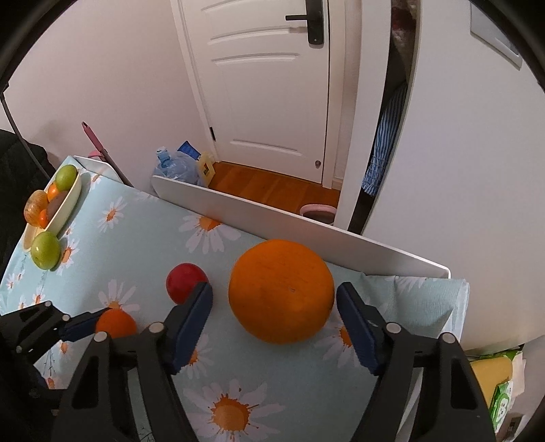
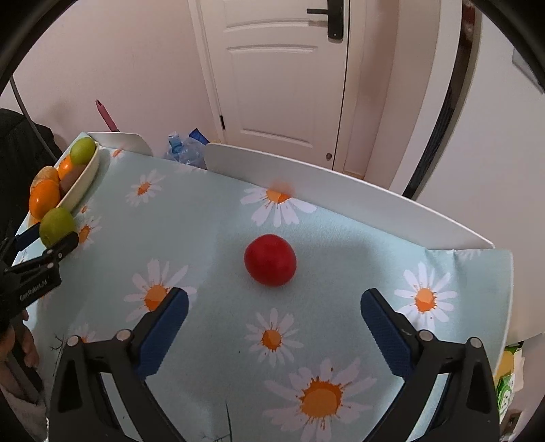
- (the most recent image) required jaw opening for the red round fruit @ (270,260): 33 millimetres
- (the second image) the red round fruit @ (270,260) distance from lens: 120 millimetres
